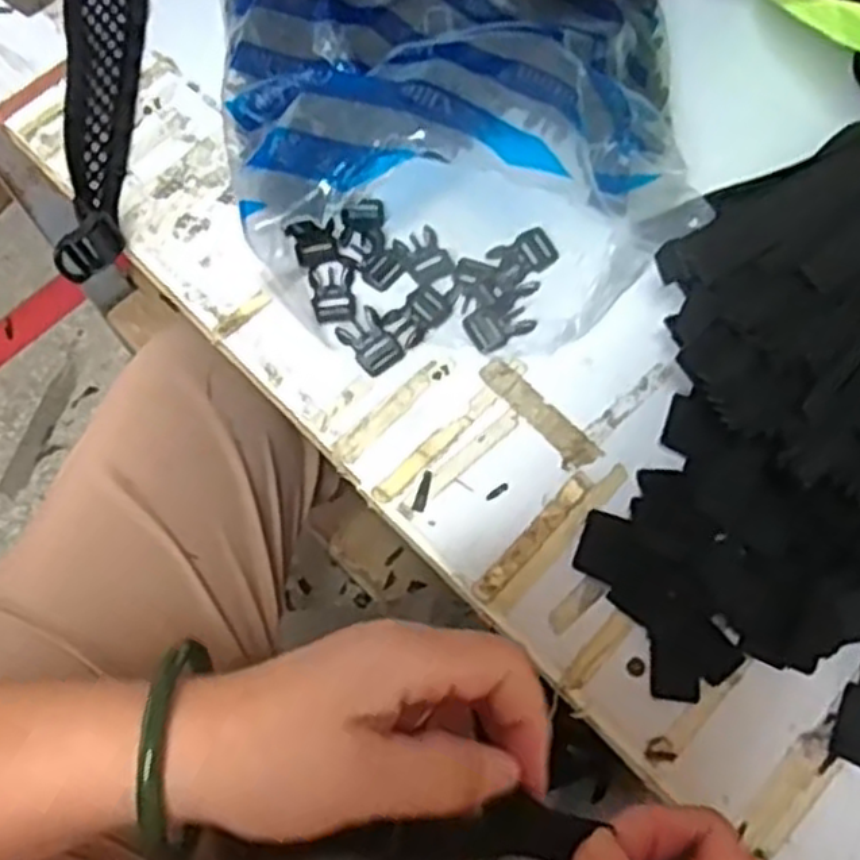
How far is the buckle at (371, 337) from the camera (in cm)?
45.8
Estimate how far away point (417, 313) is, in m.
0.458
